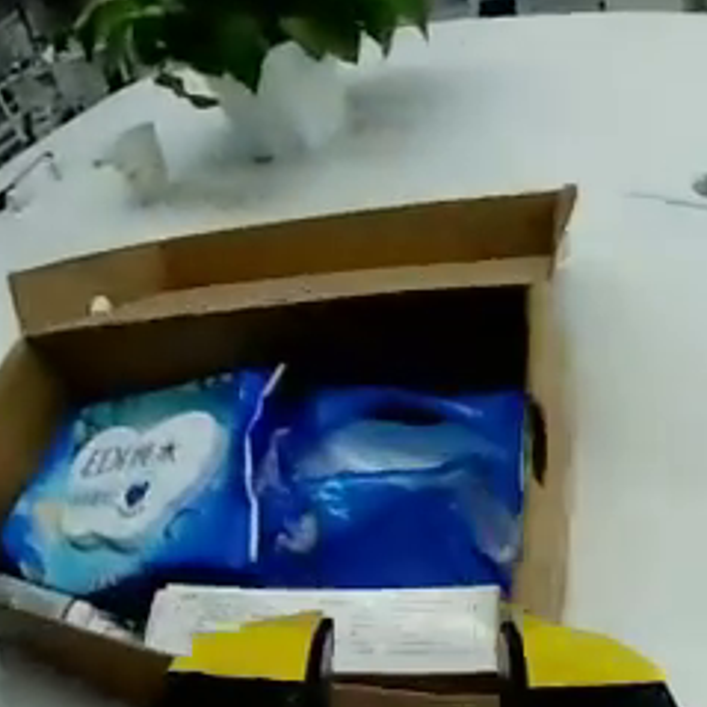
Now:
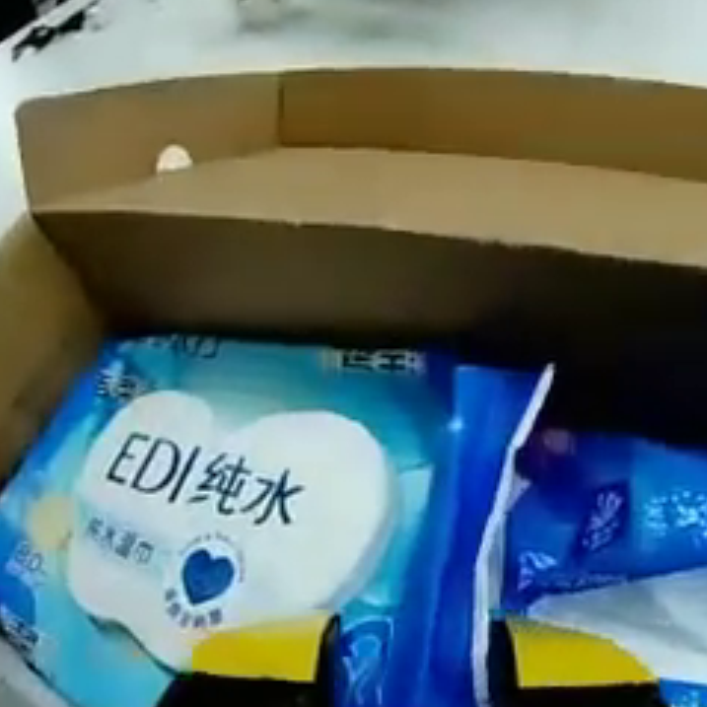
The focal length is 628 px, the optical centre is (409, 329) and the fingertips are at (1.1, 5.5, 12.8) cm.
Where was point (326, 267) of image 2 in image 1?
[185, 338]
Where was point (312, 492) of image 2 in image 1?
[183, 445]
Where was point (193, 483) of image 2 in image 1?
[128, 460]
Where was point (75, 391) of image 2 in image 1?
[57, 441]
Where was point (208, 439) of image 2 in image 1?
[135, 440]
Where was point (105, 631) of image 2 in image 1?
[82, 549]
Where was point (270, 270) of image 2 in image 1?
[157, 346]
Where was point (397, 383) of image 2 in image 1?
[221, 389]
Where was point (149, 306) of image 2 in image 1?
[97, 382]
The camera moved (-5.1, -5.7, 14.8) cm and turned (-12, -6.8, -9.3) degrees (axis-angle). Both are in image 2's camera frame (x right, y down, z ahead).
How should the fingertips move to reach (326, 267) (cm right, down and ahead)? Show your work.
Same point in image 1: (185, 338)
Lens distortion: small
Without the rotation = (185, 338) rotated by (12, 6.8, 9.3) degrees = (274, 177)
Shift in y = 177 - 267 = -90 px
Pixels from centre = 177 - 329 = -152 px
Depth = (focal length * move down - pixels from centre * move ahead) / shift = (628 * (-5.7) - (-152) * 14.8) / (-90) = (-3579.6 - (-2249.6)) / (-90) = -1330 / (-90) = 14.8 cm
Right of the camera = (x - centre x) * depth / focal length = (326 - 409) * 14.8 / 628 = -2.0 cm
Down from the camera = (y - centre y) * depth / focal length = (267 - 329) * 14.8 / 628 = -1.5 cm
From the fingertips = (right, down, depth) - fingertips = (-2.0, -1.5, 14.8) - (1.1, 5.5, 12.8) = (-3.1, -7.0, 2.0) cm
Between the fingers? no
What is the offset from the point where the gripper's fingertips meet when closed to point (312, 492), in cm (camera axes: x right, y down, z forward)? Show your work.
Same point in image 1: (183, 445)
Lens distortion: significant, but it mostly cancels in the depth
Without the rotation = (183, 445) rotated by (12, 6.8, 9.3) degrees = (261, 281)
Shift in y = 281 - 492 = -211 px
Pixels from centre = 281 - 329 = -48 px
Depth = (focal length * move down - pixels from centre * move ahead) / shift = (628 * (-5.7) - (-48) * 14.8) / (-211) = (-3579.6 - (-710.4)) / (-211) = -2869.2 / (-211) = 13.6 cm
Right of the camera = (x - centre x) * depth / focal length = (312 - 409) * 13.6 / 628 = -2.1 cm
Down from the camera = (y - centre y) * depth / focal length = (492 - 329) * 13.6 / 628 = 3.5 cm
From the fingertips = (right, down, depth) - fingertips = (-2.1, 3.5, 13.6) - (1.1, 5.5, 12.8) = (-3.2, -2.0, 0.8) cm
Between the fingers? no
